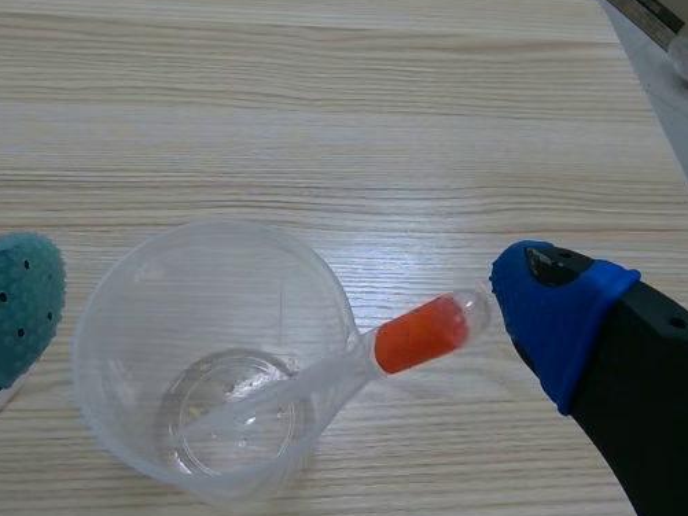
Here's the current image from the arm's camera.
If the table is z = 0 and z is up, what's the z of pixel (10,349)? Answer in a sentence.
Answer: Its height is 139 mm.
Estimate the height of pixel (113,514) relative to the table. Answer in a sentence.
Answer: Its height is 0 mm.
